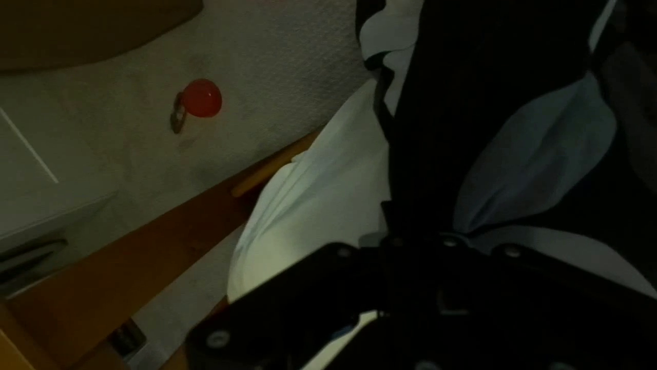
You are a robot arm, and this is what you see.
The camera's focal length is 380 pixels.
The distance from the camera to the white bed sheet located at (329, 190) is 399 mm.
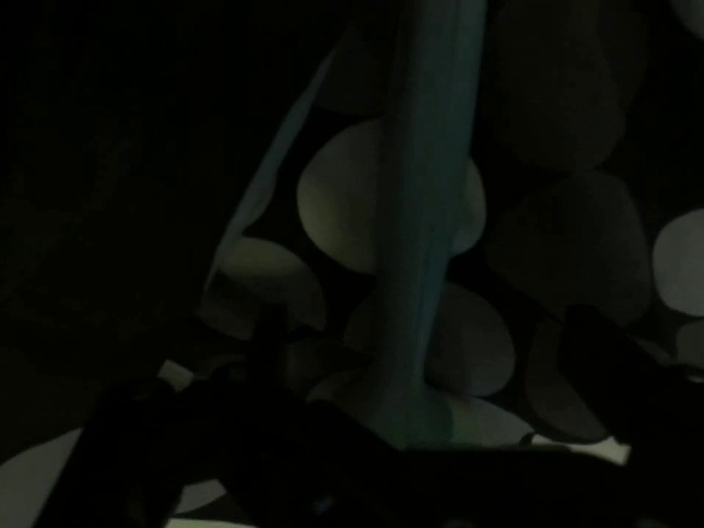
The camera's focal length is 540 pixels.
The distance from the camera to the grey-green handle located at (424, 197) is 154 mm.
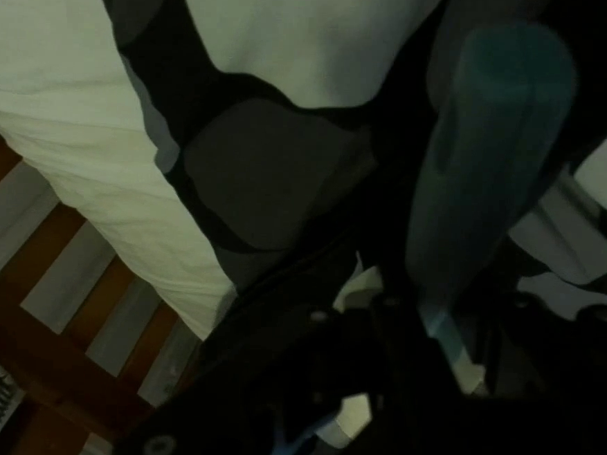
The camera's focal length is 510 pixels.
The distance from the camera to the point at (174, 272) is 574 mm.
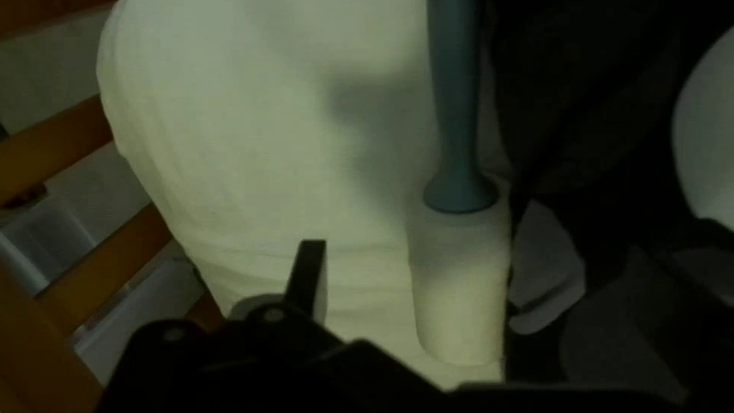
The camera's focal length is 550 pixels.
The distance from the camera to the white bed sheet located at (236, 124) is 368 mm.
